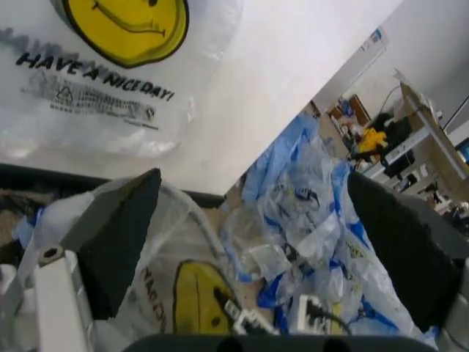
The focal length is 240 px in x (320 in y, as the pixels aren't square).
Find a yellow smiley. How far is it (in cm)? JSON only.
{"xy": [134, 33], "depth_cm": 30.7}
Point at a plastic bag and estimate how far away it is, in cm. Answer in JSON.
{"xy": [103, 76], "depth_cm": 32.2}
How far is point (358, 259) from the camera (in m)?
0.869
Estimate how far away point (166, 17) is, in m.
0.319
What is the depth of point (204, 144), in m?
0.589
